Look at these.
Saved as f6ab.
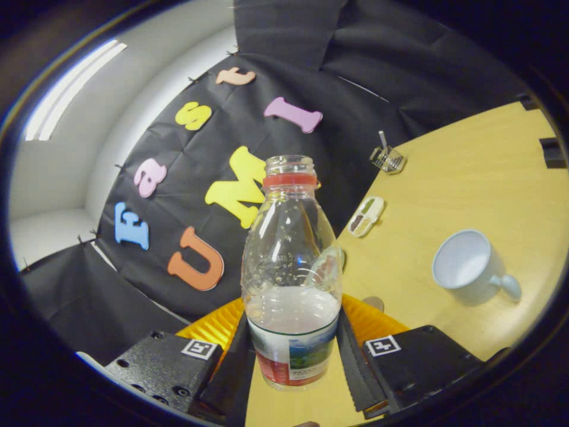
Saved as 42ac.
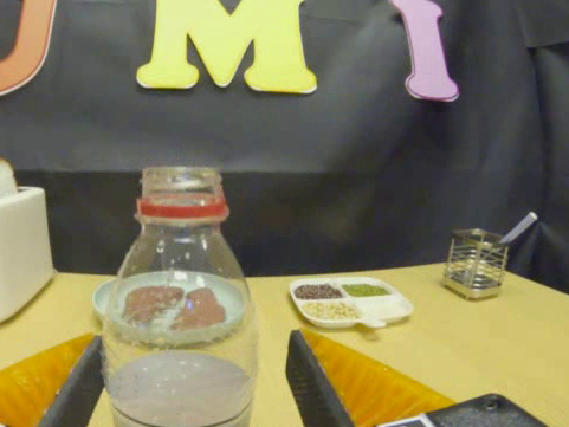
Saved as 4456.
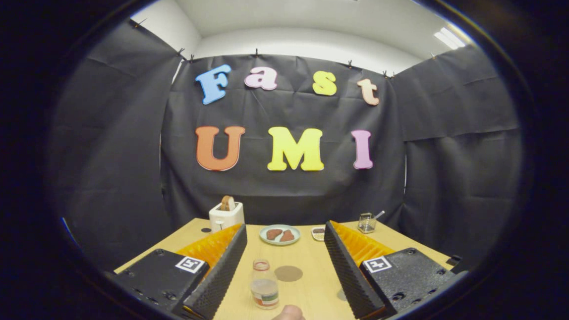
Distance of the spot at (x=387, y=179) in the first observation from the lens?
About 0.687 metres
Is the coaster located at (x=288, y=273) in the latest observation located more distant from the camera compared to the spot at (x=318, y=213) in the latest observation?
No
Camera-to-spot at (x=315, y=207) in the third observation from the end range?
About 0.100 metres
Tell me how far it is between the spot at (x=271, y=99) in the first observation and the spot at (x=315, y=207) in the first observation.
About 1.050 metres
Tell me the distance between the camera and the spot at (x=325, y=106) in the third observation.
About 1.046 metres
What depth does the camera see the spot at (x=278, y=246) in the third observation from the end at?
About 0.092 metres
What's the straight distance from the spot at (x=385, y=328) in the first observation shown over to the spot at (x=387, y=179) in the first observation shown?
About 0.741 metres
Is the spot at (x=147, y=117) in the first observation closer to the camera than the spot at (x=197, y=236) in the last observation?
No
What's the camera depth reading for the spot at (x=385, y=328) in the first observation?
About 0.077 metres
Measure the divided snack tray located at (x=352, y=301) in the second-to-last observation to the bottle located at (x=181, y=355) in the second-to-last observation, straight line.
About 0.425 metres
